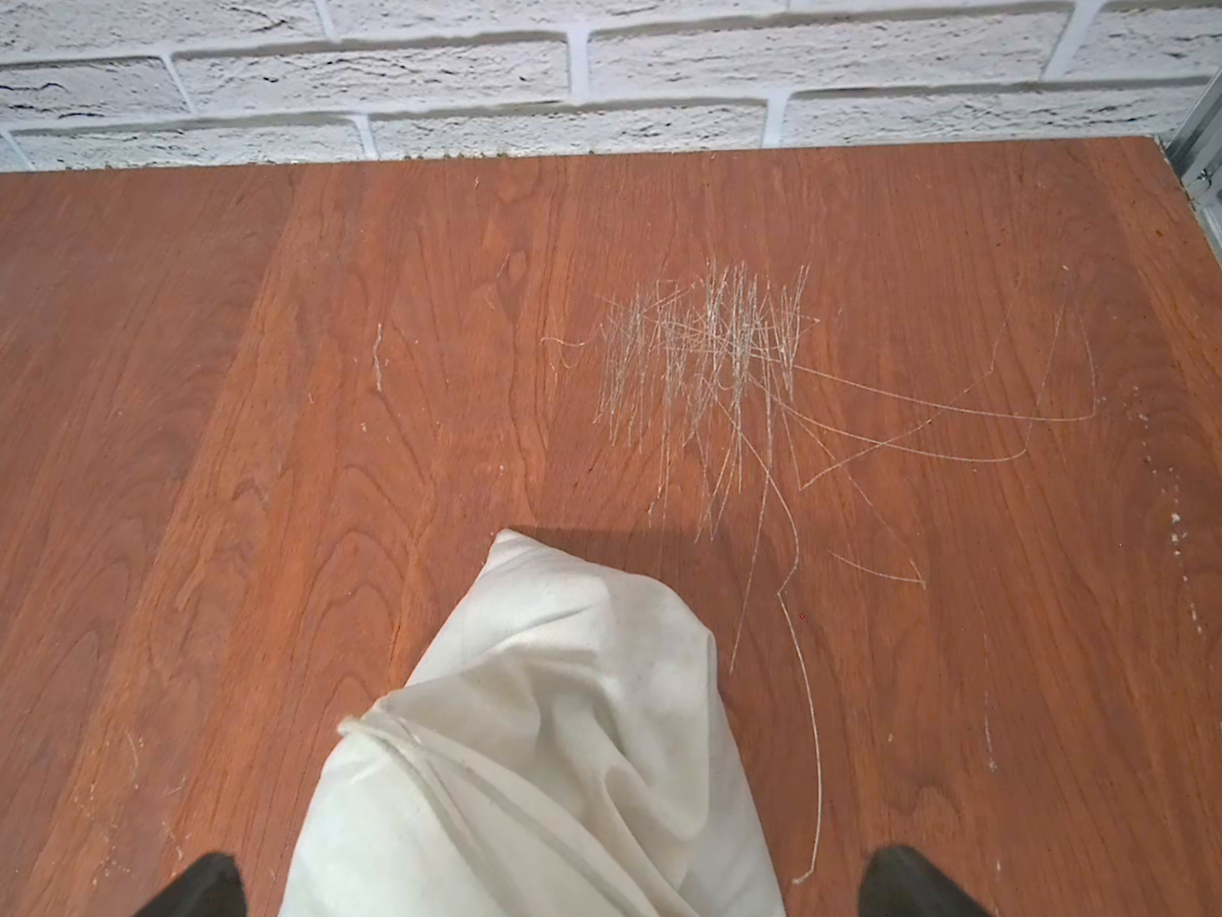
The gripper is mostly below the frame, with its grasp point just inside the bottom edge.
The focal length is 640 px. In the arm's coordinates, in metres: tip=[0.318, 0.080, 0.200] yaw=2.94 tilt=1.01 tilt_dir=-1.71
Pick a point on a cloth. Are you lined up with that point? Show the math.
Cloth: at (530, 853)
Spot straight below the gripper: (599, 914)
Error right in the image ≈ -0.018 m
Error up in the image ≈ 0.014 m
Image right, in the arm's axes = (cos(yaw), sin(yaw)) = (cos(2.94), sin(2.94)) = (-0.980, 0.200)
Image up, in the arm's axes = (-sin(yaw), cos(yaw)) = (-0.200, -0.980)
Move = error right × image right + error up × image up = -0.018 × (-0.980, 0.200) + 0.014 × (-0.200, -0.980) = (0.015, -0.017) m
Target = tip + move = (0.318, 0.080) + (0.015, -0.017) = (0.333, 0.063) m
Distance to move = √(0.015² + (-0.017)²) = 0.023 m
Lined up (within 0.02 m)? 0.023 ≥ 0.02, so no
